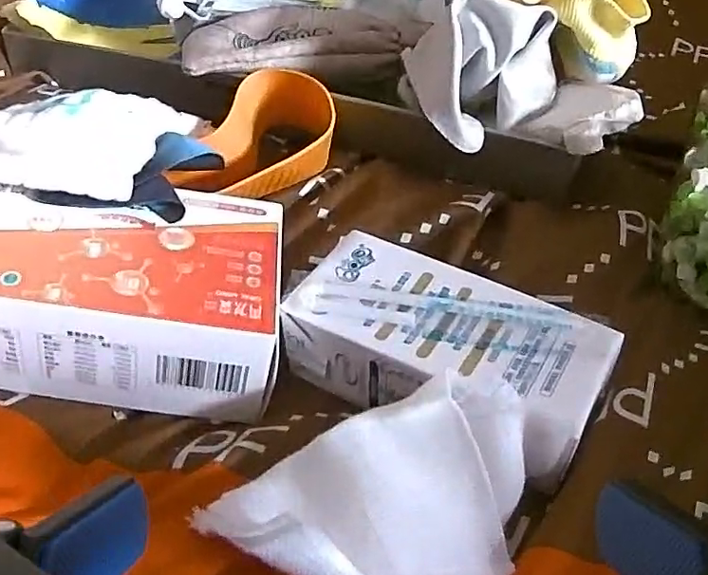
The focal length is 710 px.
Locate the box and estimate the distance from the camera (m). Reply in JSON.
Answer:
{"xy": [99, 301], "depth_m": 0.211}

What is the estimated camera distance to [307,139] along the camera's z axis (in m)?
0.331

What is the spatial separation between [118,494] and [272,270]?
0.136 metres

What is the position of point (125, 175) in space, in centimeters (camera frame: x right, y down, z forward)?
(-8.3, -4.1, 24.5)

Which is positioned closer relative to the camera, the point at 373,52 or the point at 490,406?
the point at 490,406

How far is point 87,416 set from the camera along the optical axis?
231 millimetres

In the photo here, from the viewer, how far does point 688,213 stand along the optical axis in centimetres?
26.5

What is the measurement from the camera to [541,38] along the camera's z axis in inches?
12.42

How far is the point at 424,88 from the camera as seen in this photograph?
12.18 inches

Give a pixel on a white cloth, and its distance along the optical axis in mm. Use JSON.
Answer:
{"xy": [393, 510], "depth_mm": 178}

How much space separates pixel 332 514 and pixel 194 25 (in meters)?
0.306

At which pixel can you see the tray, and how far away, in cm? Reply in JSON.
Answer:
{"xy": [510, 161], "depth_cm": 32.3}

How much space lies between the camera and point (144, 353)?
8.60 inches

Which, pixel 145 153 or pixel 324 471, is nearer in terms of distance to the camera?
pixel 324 471

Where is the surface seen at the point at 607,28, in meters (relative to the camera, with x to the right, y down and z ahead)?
(0.125, -0.130, 0.318)

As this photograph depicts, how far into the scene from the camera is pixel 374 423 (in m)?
0.203

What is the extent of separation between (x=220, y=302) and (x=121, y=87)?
0.211 metres

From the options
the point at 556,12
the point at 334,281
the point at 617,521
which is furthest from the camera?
the point at 556,12

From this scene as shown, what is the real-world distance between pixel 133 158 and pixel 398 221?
0.378 ft

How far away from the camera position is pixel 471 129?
1.005 ft
